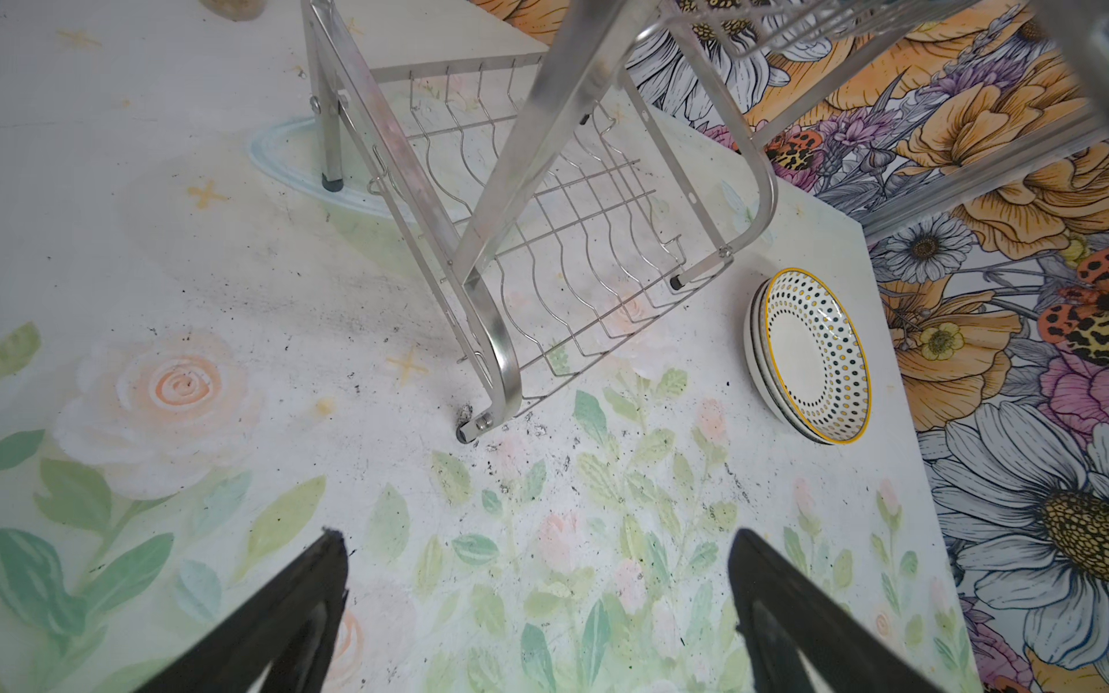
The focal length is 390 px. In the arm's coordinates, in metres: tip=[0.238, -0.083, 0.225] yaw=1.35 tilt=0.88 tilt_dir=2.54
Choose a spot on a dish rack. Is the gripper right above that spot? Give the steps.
Dish rack: at (521, 183)
Where the gripper would land: (418, 504)
Error right in the image ≈ -0.007 m, ignoring height (the point only appears right of the landing spot because of the viewpoint)
Error up in the image ≈ 0.101 m
Image right, in the arm's axes = (cos(yaw), sin(yaw)) = (cos(1.35), sin(1.35)) = (0.219, 0.976)
Image up, in the arm's axes = (-sin(yaw), cos(yaw)) = (-0.976, 0.219)
Move = error right × image right + error up × image up = -0.007 × (0.219, 0.976) + 0.101 × (-0.976, 0.219) = (-0.100, 0.015) m
Goal = tip + move = (0.238, -0.083) + (-0.100, 0.015) = (0.138, -0.068) m
Distance to move = √((-0.100)² + 0.015²) = 0.101 m
Lined up (within 0.02 m)? 0.101 ≥ 0.02, so no
